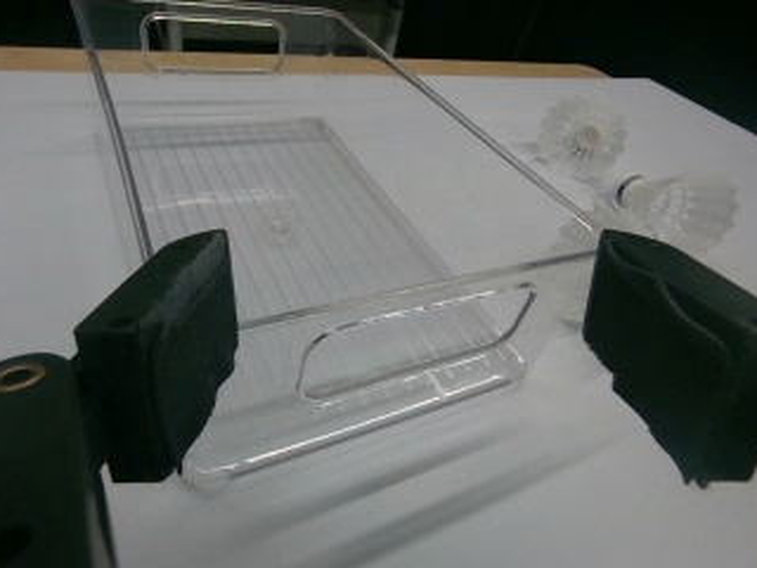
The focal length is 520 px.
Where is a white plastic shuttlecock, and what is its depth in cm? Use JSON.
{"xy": [583, 126], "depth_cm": 40.2}
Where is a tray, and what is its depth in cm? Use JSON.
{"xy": [289, 145], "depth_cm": 35.3}
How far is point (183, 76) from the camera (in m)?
0.406
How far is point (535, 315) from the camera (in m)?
0.194
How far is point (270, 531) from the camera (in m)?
0.164
